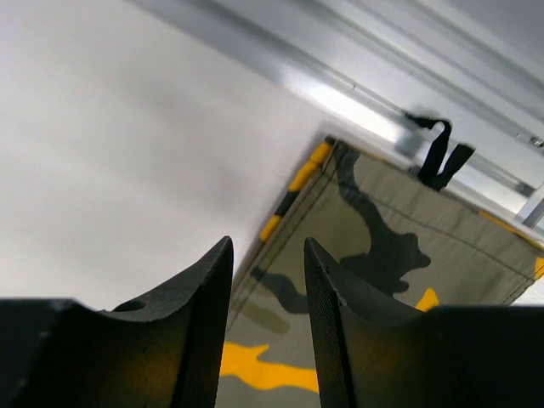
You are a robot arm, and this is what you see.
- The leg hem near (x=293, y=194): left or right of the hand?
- Right.
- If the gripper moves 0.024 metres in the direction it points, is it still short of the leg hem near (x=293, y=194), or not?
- Yep.
